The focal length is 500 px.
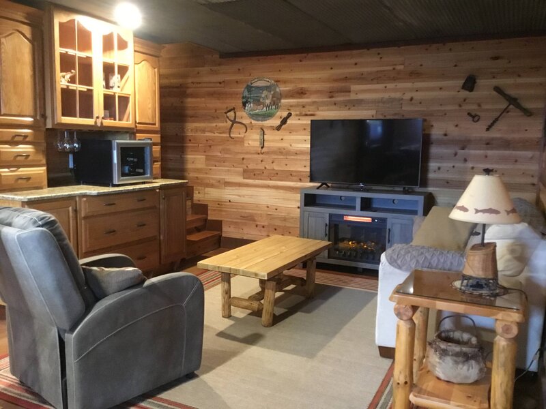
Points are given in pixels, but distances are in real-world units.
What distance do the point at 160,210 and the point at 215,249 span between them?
4.64 feet

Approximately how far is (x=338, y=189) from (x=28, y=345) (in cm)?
345

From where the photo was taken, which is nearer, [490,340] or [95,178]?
[490,340]

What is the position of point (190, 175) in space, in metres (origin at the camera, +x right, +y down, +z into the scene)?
(-1.06, -0.37, 6.31)

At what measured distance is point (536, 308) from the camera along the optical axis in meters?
2.66

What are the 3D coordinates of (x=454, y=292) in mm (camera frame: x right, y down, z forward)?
(823, 400, 2242)

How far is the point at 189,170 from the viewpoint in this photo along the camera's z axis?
6.30 m

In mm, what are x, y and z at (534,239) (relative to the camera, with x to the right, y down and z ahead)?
(1393, 187, 2637)

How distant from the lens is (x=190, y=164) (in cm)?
629

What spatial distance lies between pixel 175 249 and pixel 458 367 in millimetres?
3367

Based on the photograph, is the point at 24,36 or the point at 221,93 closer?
the point at 24,36

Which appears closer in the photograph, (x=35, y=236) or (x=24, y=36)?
(x=35, y=236)

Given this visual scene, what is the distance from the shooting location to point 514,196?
4723 millimetres

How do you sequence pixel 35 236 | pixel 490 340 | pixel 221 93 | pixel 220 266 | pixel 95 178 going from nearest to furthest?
pixel 35 236
pixel 490 340
pixel 220 266
pixel 95 178
pixel 221 93

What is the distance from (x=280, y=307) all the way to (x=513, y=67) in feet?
10.1

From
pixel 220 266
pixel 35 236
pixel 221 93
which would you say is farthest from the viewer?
pixel 221 93

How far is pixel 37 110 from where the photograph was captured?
403cm

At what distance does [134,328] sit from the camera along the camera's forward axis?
2.42 m

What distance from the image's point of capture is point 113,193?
426 cm

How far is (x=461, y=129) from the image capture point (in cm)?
486

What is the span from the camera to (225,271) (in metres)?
3.43

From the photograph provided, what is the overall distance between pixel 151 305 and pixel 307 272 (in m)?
1.95

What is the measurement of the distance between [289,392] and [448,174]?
10.2ft
